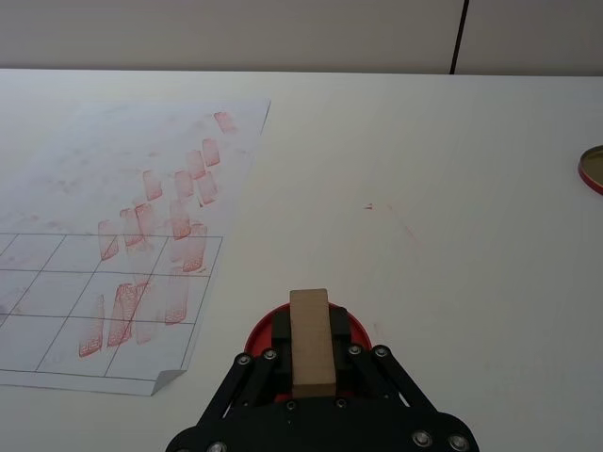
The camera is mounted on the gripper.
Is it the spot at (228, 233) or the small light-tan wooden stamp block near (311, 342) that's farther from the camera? spot at (228, 233)
